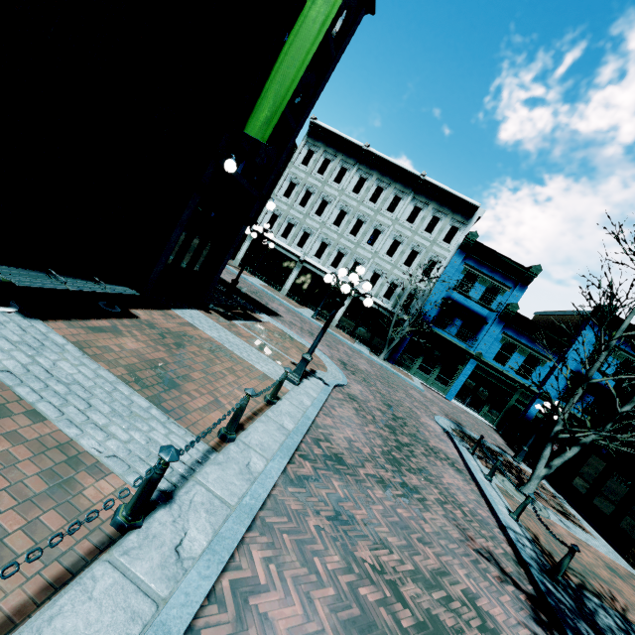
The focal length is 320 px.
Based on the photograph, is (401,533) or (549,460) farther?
(549,460)

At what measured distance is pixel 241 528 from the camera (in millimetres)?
3582

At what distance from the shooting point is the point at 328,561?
13.3 ft

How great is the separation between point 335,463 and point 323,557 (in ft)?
7.63

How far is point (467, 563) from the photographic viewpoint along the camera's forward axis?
5723 mm

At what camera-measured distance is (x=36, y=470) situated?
297cm

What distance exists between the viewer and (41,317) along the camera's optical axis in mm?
5191

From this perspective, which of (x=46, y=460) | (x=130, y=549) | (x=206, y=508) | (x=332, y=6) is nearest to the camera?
(x=130, y=549)

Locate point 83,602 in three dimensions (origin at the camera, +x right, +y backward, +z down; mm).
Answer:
(-1687, -2293, 2060)

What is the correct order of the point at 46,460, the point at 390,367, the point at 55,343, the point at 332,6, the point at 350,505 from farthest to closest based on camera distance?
the point at 390,367, the point at 332,6, the point at 350,505, the point at 55,343, the point at 46,460

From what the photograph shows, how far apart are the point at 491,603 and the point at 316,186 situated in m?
26.4

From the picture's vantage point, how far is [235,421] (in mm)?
4883

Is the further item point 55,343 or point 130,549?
point 55,343

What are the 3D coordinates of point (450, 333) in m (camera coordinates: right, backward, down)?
(9.61, -22.86, 1.18)

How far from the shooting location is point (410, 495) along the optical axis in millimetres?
6871

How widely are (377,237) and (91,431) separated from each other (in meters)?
24.4

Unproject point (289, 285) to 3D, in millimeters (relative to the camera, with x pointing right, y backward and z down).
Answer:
(-2396, -26906, -2733)

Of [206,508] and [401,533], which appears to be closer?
[206,508]

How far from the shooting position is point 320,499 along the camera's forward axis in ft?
16.7

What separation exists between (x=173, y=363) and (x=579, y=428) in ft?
91.2

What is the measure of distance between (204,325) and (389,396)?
30.1ft

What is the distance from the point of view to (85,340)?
530cm

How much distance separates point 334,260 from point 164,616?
81.8ft
